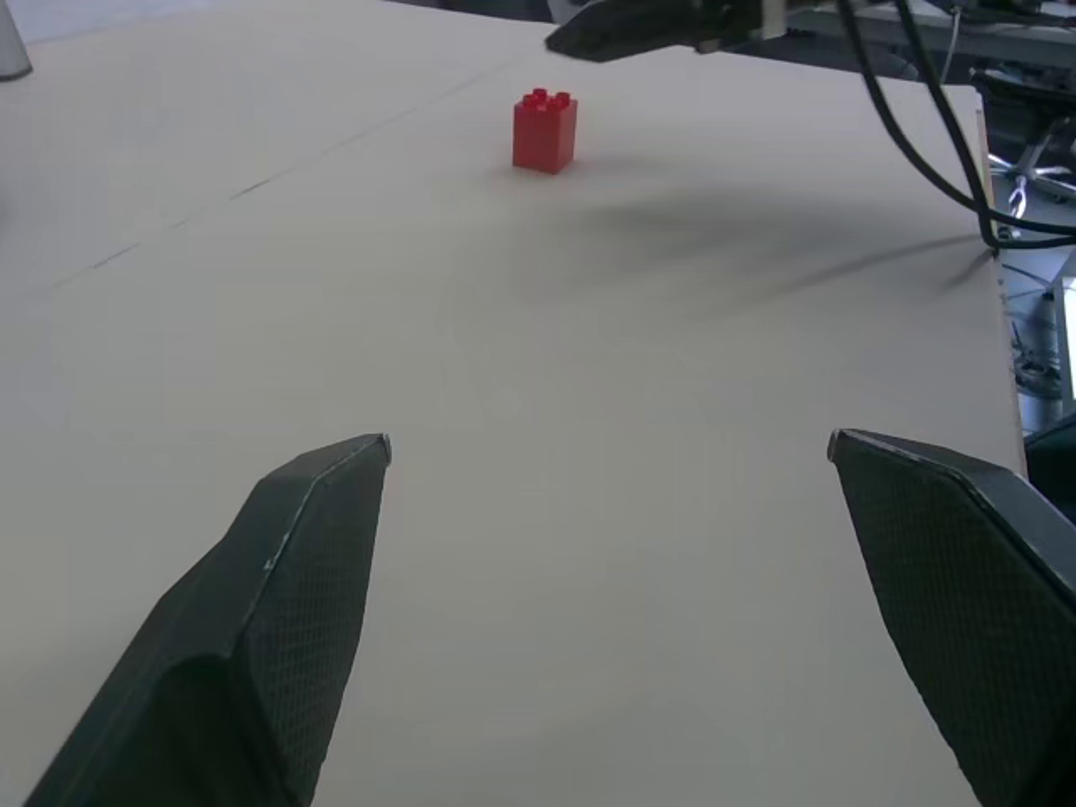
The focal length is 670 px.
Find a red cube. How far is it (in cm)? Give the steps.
Position in the image: (545, 131)
Edge pixels: (540, 171), (547, 91)
Apparent span = sqrt((547 - 540)^2 + (171 - 91)^2) = 80 px
Actual span: about 4.7 cm
Depth = focal length * actual span / apparent span = 670 * 4.7 / 80 = 39.4 cm
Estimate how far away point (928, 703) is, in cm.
7.6
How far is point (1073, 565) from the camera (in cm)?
6.1
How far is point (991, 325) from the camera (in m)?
0.30
